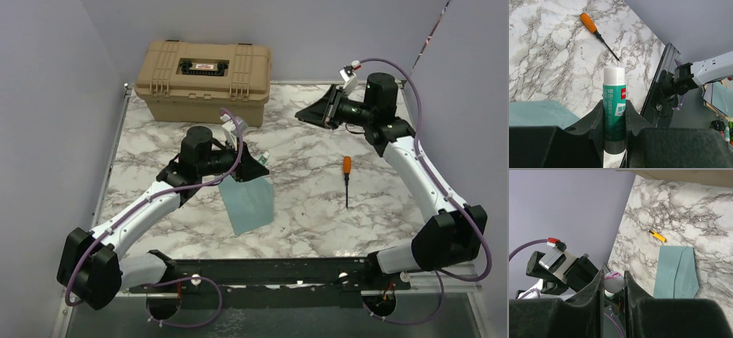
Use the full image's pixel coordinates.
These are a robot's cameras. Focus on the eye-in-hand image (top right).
### From this photo, how wide is the green glue stick at (614, 92), in inches? Reply in plain English.
0.7 inches or so.

### depth from camera for the green glue stick at (614, 92)
Use inches. Reply in plain English.
Maybe 4.2 inches.

